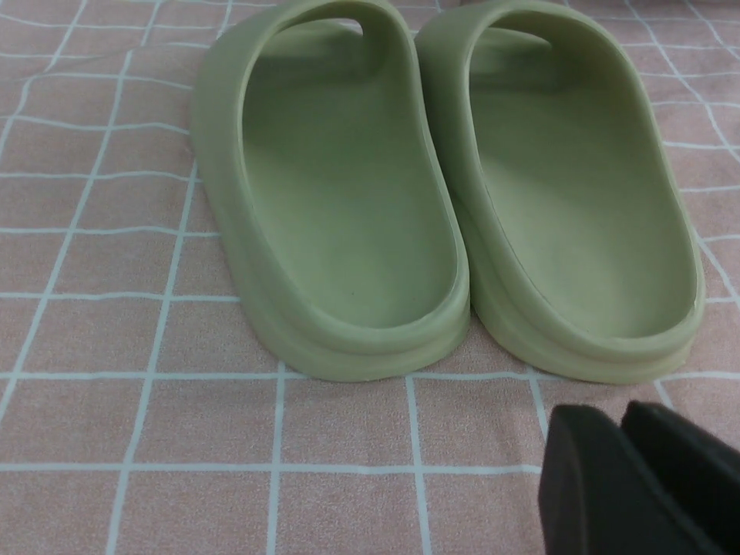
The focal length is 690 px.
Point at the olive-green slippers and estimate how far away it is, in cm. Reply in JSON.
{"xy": [440, 194], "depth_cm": 28.0}
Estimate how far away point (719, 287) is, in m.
0.304
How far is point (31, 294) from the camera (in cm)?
28.3
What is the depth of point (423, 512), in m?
0.224
